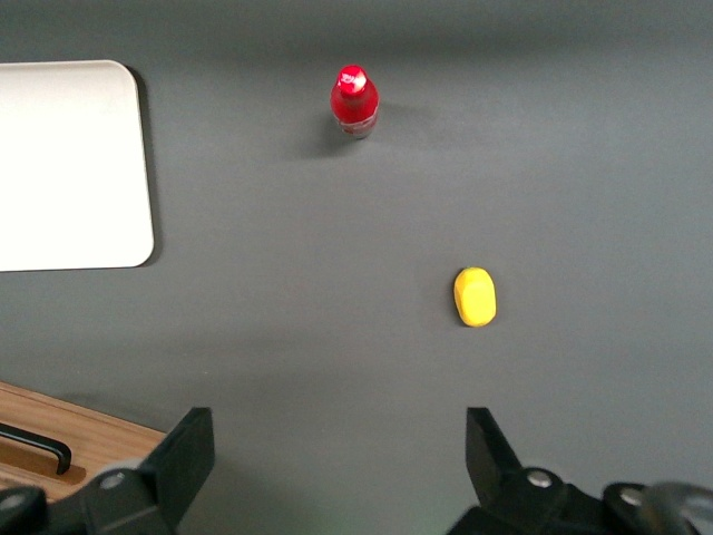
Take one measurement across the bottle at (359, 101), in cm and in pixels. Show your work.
True size ≈ 4.9 cm
Opposite edges: (331, 101), (378, 101)
Size in pixels = 378 - 331 = 47 px
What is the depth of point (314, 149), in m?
0.57
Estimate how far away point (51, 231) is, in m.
0.58
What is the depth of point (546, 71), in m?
0.55
